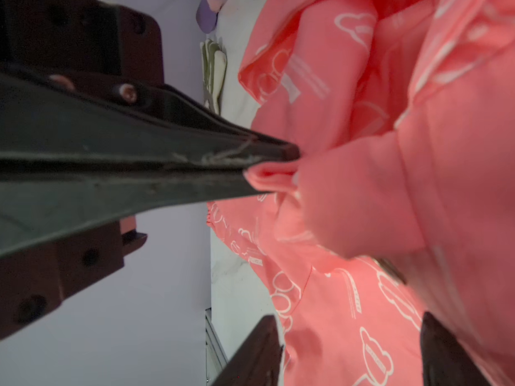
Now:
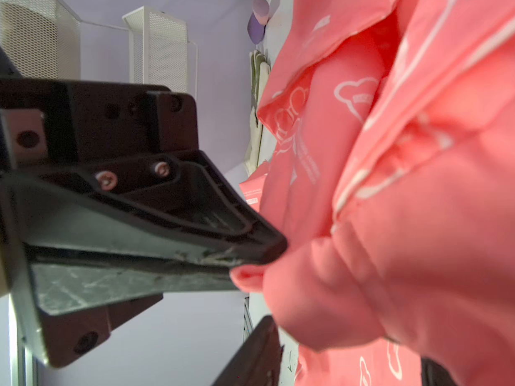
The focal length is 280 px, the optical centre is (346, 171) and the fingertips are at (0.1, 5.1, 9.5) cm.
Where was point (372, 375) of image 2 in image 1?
[377, 336]
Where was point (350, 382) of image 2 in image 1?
[351, 355]
